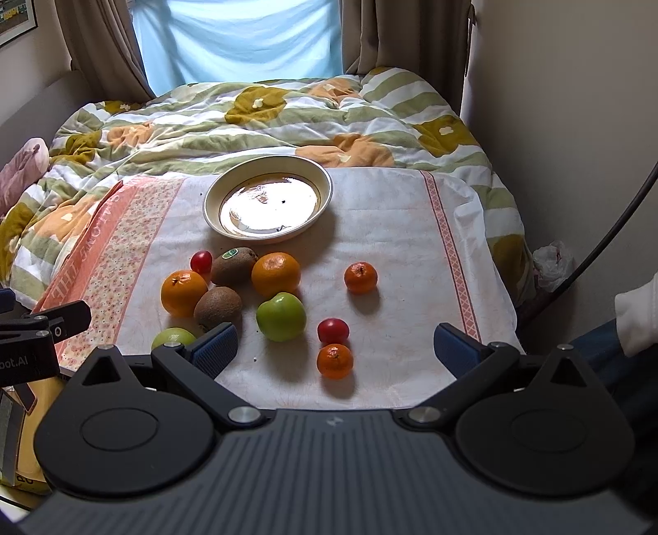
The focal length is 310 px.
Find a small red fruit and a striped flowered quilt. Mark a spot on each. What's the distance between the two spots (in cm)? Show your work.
Small red fruit: at (332, 329), depth ≈ 31.8 cm
Striped flowered quilt: at (385, 117), depth ≈ 93.6 cm
Gap in the image plane ≈ 55.9 cm
Depth gap = 93.6 - 31.8 = 61.8 cm
Distance = √(gap in the image plane² + depth gap²) = √(55.9² + 61.8²) = 83.3 cm
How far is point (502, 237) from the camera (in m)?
0.64
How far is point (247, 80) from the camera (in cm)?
145.2
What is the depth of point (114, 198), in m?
0.51
